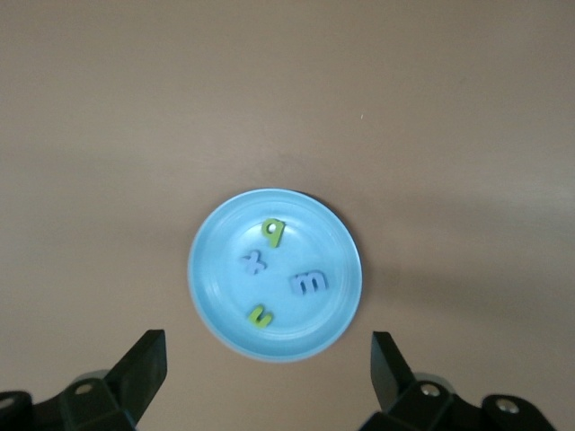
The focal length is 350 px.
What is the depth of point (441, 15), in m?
0.364
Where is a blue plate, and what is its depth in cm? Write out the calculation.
Location: (274, 265)
Opposite edges: (197, 236), (353, 314)
Size in pixels = sqrt((353 - 197)^2 + (314 - 236)^2) = 174 px
True size ≈ 19.9 cm
Distance from the camera = focal length * true size / size in pixels = 350 * 19.9 / 174 = 40.0 cm
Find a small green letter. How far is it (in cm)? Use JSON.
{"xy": [274, 233], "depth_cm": 40.7}
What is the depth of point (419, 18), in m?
0.368
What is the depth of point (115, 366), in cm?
11.8
